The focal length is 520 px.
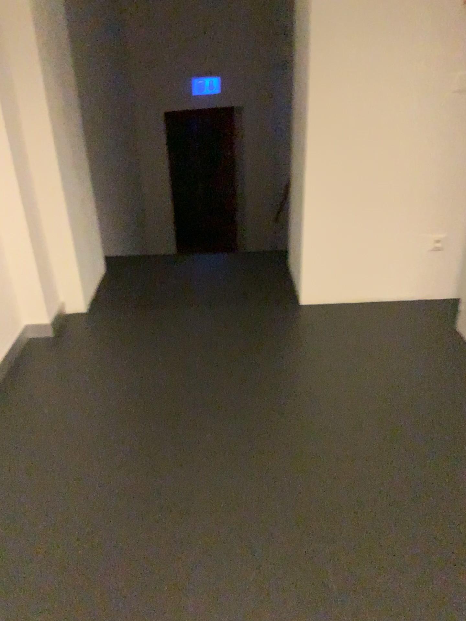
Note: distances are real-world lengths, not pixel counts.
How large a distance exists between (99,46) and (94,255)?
2031mm

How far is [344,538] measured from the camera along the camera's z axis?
157 cm

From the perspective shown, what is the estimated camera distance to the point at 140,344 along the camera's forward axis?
103 inches

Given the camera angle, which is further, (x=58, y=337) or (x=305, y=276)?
(x=305, y=276)

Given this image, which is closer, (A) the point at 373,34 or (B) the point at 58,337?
(A) the point at 373,34

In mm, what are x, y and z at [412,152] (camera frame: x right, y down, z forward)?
(901, -753, 2592)

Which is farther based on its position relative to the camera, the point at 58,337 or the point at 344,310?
the point at 344,310

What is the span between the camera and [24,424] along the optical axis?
6.82 feet

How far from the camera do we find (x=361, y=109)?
249 cm

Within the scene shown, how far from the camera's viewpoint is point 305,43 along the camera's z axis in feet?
8.05

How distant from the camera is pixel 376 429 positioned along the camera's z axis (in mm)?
2008

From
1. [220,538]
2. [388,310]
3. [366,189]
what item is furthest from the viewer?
[388,310]

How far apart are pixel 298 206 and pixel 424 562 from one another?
192 centimetres

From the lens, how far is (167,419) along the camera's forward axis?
2098 millimetres

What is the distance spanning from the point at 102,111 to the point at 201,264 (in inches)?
67.6

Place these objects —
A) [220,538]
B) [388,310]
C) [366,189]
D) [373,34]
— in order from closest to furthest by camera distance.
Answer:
[220,538], [373,34], [366,189], [388,310]

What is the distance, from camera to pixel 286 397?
220 cm

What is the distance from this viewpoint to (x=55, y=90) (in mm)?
2543

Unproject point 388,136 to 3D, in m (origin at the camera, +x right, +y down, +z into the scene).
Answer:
(0.77, -0.82, 2.55)

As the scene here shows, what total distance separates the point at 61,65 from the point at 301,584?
2515 millimetres

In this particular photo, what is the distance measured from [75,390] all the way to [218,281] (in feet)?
4.15

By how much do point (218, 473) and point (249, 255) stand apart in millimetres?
2089

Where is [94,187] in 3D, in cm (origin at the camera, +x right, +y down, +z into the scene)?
(-111, -95, 421)
